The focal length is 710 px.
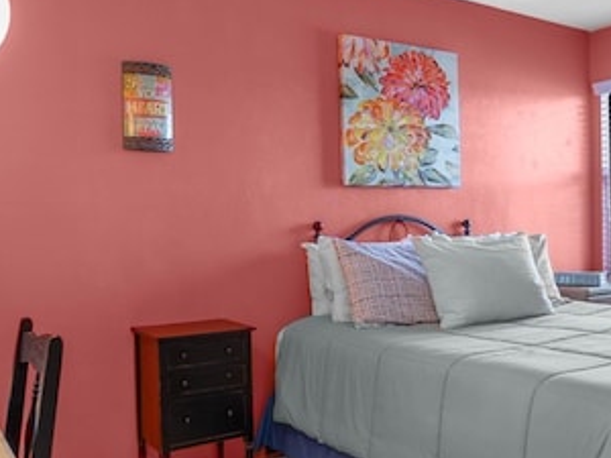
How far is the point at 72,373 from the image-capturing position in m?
3.05

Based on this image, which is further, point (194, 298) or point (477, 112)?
point (477, 112)

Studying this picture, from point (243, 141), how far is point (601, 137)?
263 centimetres

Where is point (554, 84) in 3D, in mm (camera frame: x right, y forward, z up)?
(1642, 4438, 957)

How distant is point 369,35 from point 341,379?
1.86 m

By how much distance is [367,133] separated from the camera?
3.67 metres

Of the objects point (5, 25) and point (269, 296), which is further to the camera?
point (269, 296)

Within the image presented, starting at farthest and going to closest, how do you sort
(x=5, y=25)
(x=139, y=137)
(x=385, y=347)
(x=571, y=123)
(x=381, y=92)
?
(x=571, y=123), (x=381, y=92), (x=139, y=137), (x=385, y=347), (x=5, y=25)

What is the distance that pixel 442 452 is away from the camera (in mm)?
2171

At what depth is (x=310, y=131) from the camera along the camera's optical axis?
356 centimetres

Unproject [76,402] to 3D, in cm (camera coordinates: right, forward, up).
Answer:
(-89, 305, -69)

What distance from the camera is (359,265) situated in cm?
310

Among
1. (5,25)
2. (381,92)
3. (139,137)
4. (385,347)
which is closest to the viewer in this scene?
(5,25)

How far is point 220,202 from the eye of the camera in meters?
3.33

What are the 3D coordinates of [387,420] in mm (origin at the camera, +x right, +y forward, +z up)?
(293, 2466, -666)

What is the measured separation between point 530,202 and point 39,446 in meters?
3.51

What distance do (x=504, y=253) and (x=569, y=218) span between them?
1631mm

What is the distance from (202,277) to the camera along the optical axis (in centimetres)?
329

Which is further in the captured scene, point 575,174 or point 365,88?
point 575,174

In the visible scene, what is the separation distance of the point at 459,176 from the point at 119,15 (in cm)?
196

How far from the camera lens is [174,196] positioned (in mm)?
3219

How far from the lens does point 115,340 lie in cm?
312

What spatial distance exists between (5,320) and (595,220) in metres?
3.56
